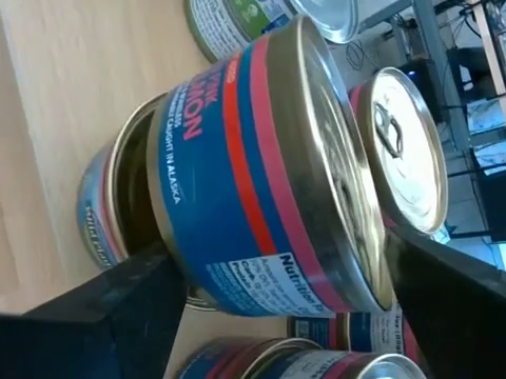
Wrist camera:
Query: Estimate the distance from the fingertips to the blue-and-red labelled can at 233,357.
A. 0.11 meters
B. 0.35 meters
C. 0.06 meters
D. 0.20 meters
Result: C
Query: Fingertips: closer than 0.06 meters to the blue-and-red salmon can at 266,206?
A. Yes
B. No
Result: A
